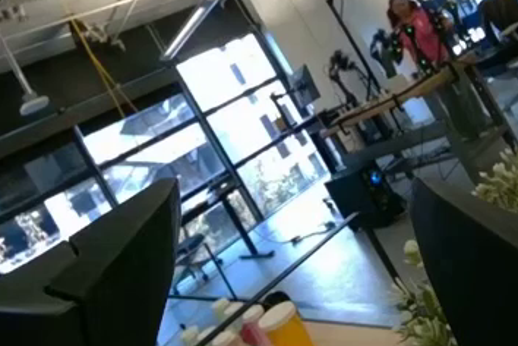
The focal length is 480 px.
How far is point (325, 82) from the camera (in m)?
4.148
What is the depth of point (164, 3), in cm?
401.4
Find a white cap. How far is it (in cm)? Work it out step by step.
Position in the image: (275, 317)
Opposite edges: (260, 327), (293, 305)
Size in the image = √((293 − 260)² + (327 − 305)²) = 40 px
Real size ≈ 4.4 cm
Distance from the camera = focal length × real size / size in the image = 480 × 4.4 / 40 = 52.8 cm
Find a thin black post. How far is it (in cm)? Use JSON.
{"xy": [78, 132], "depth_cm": 370.1}
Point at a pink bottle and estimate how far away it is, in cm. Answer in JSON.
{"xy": [227, 343], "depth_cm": 58.1}
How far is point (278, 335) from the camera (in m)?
0.519
